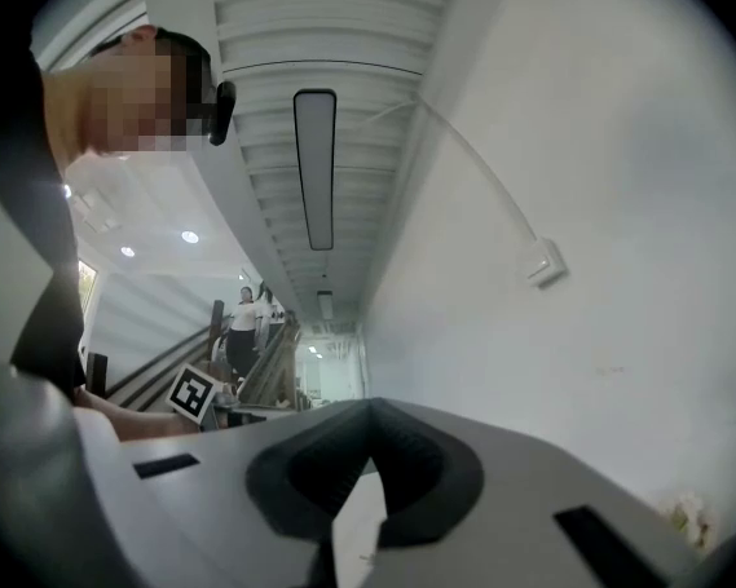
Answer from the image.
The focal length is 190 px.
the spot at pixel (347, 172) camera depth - 1.41 m
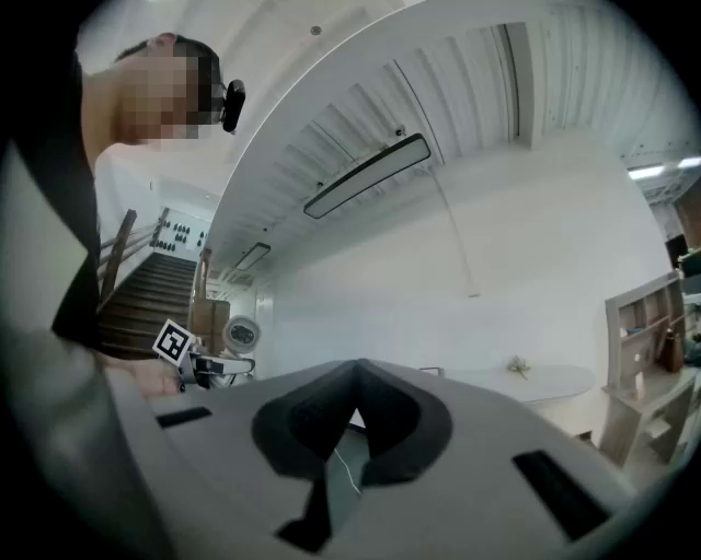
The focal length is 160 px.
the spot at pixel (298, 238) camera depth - 2.66 m
